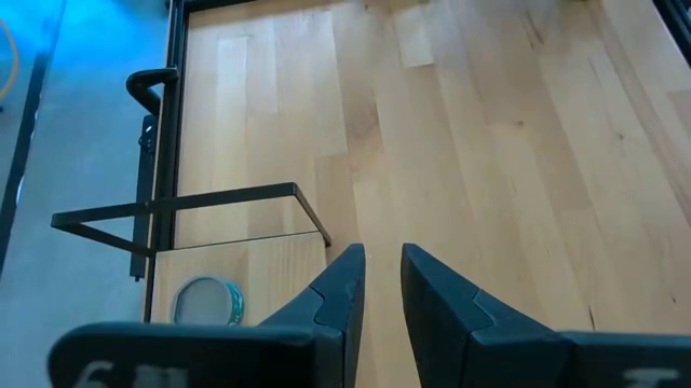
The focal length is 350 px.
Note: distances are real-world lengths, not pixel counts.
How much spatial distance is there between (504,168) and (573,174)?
0.273 ft

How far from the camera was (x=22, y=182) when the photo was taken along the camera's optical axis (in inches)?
62.49

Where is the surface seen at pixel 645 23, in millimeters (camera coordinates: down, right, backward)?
(-253, 429, -501)

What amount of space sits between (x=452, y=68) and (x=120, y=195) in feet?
5.014

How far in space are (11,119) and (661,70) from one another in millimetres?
2460

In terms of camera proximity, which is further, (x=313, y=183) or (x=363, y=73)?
(x=363, y=73)

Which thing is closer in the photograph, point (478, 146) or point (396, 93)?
point (478, 146)

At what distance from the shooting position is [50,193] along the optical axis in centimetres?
155.0

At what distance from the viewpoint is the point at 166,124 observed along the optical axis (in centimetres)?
51.9

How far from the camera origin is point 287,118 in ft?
1.661

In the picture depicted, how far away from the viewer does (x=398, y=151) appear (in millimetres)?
469

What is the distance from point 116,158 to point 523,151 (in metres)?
1.709

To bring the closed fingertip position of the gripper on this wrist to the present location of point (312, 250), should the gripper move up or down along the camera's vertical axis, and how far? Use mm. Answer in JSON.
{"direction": "down", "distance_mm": 40}

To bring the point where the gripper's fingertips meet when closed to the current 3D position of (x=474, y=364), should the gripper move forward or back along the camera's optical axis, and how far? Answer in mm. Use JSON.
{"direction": "back", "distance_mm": 54}

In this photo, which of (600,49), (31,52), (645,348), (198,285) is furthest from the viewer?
(31,52)

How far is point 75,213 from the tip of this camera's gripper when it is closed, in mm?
292

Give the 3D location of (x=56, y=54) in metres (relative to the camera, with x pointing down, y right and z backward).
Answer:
(-0.769, -1.562, -1.851)

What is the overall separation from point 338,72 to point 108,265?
1378 mm

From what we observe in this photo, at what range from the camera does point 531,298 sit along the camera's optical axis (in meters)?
0.388

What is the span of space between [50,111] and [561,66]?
85.78 inches

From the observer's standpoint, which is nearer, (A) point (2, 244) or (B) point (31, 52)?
(A) point (2, 244)

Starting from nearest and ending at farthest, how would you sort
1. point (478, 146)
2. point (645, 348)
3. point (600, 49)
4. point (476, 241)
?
1. point (645, 348)
2. point (476, 241)
3. point (478, 146)
4. point (600, 49)

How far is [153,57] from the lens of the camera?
1.767m

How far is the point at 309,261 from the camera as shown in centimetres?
38.4

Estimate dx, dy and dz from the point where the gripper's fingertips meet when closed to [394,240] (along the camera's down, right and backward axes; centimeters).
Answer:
(3.4, 4.6, -31.8)

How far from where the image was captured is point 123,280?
1372mm

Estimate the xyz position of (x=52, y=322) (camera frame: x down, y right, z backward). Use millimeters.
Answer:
(487, -1152, -1344)
